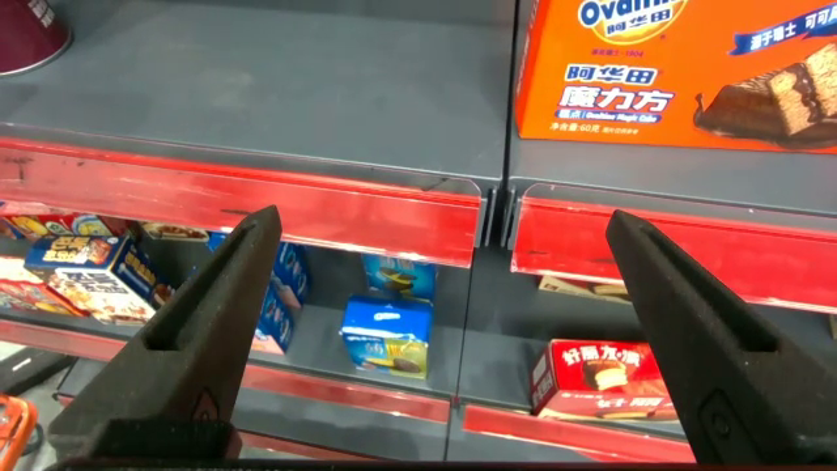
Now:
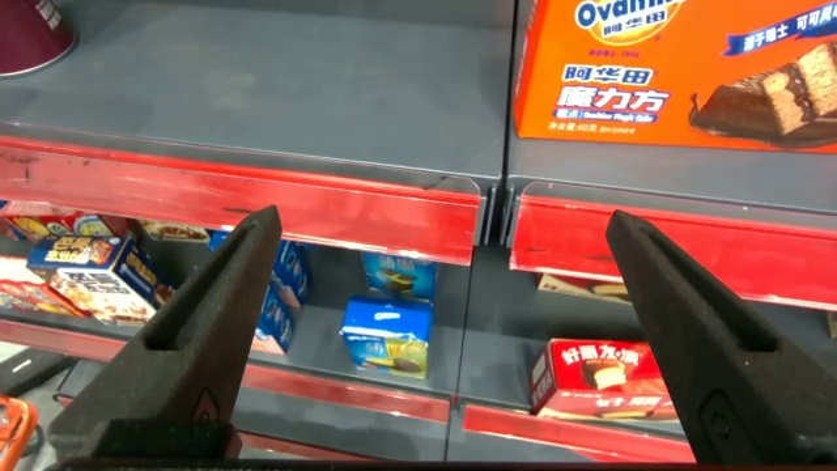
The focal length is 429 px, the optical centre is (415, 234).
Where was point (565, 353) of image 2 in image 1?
[566, 354]
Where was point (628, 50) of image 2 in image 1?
[632, 49]
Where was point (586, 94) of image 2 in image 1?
[589, 94]
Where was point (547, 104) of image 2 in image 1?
[549, 104]
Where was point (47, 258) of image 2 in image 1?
[45, 258]
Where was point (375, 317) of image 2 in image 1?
[375, 317]
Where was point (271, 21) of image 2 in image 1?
[269, 19]
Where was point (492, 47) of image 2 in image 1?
[493, 46]
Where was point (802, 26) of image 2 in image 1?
[810, 25]
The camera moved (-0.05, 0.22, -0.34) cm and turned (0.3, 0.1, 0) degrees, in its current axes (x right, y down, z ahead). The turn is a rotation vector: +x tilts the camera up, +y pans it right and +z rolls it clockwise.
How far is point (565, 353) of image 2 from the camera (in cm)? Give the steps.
Same point in image 1: (566, 354)
Lens distortion: small
Without the rotation = (566, 354) rotated by (-0.3, -0.1, 0) degrees = (565, 356)
Disparity in y = 356 − 353 = 3 px, too small to triangulate
Estimated depth ≈ 49.4 cm
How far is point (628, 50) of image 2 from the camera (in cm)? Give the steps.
Same point in image 1: (632, 49)
Lens distortion: small
Without the rotation = (632, 49) rotated by (-0.3, -0.1, 0) degrees = (631, 52)
Disparity in x = 631 − 628 = 3 px, too small to triangulate
Estimated depth ≈ 18.8 cm
